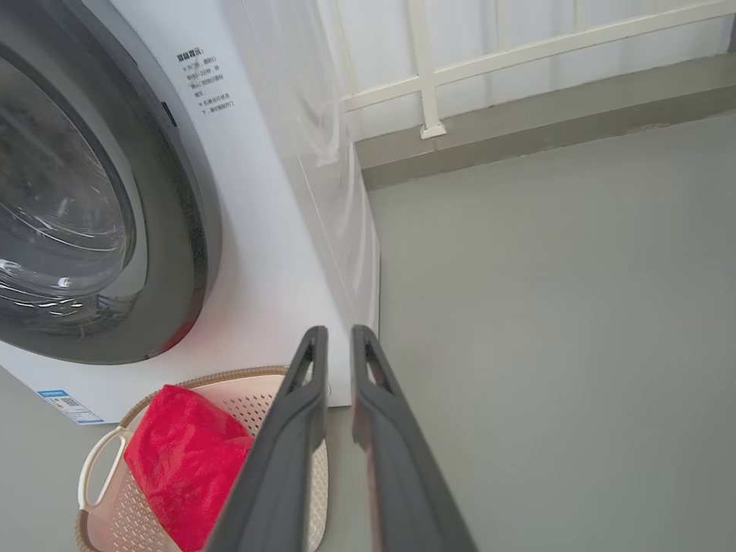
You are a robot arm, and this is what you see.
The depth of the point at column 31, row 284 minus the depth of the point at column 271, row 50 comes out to 8 cm.
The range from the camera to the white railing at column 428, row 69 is 102 cm.
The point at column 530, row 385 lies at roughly 55 cm from the camera.
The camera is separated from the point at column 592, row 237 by 75 cm.
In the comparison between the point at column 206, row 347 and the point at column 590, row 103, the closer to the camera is the point at column 206, row 347.
